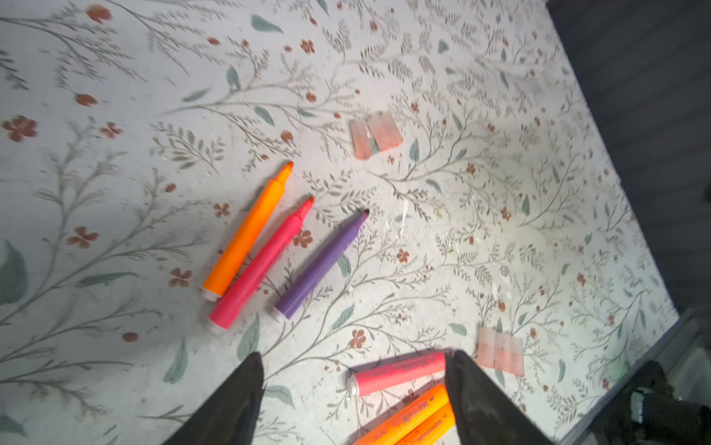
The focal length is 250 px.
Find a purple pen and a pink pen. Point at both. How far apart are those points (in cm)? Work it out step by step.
Purple pen: at (290, 302), depth ≈ 19.4 cm
Pink pen: at (235, 299), depth ≈ 18.1 cm
Offset in the image plane ≈ 3.7 cm
Depth offset = 19.4 - 18.1 = 1.3 cm
Total distance = √(offset in the image plane² + depth offset²) = √(3.7² + 1.3²) = 3.9 cm
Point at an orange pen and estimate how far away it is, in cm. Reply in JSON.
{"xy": [226, 269], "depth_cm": 18.2}
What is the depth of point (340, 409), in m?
0.20
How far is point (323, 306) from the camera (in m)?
0.21
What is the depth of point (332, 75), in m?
0.28
